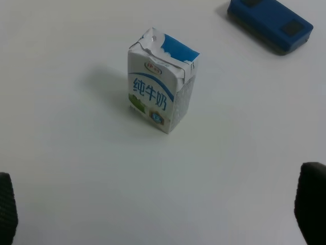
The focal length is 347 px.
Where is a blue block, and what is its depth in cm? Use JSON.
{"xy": [270, 20], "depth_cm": 48.7}
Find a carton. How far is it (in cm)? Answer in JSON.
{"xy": [160, 88], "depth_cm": 36.2}
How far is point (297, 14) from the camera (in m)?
0.531
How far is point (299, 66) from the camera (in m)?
0.473
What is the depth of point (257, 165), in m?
0.392
